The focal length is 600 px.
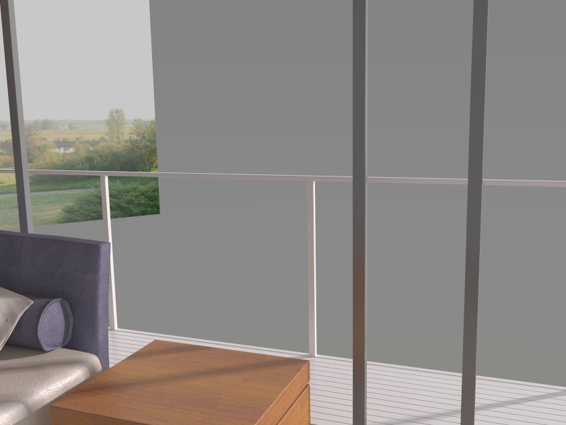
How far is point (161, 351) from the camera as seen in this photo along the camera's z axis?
7.16ft

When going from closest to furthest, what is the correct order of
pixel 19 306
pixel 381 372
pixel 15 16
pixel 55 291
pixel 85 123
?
pixel 19 306 < pixel 55 291 < pixel 381 372 < pixel 15 16 < pixel 85 123

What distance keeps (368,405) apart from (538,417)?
0.74m

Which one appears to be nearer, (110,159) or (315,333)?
(315,333)

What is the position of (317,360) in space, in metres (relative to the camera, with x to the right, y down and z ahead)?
(0.19, 0.81, 3.27)

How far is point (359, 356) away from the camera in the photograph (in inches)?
94.1

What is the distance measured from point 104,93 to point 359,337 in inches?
829

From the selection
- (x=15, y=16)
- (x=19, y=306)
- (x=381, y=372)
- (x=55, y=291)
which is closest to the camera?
(x=19, y=306)

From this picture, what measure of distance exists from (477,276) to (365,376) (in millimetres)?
609

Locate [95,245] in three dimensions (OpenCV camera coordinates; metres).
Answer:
(-0.71, 0.12, 2.27)

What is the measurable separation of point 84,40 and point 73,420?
21480mm

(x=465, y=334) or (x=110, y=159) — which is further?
(x=110, y=159)

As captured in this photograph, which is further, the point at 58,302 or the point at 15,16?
the point at 15,16

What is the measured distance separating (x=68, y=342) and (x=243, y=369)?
76 centimetres

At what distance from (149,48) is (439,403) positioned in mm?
21531

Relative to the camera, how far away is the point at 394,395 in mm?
2853

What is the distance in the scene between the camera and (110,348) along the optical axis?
11.5 feet

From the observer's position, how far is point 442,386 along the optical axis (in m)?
2.93

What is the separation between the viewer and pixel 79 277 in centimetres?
229

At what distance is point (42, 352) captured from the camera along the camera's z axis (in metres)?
2.18

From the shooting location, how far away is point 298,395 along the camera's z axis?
6.49 feet

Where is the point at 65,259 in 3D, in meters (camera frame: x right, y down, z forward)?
(-0.84, 0.18, 2.31)

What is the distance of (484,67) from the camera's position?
6.84 ft
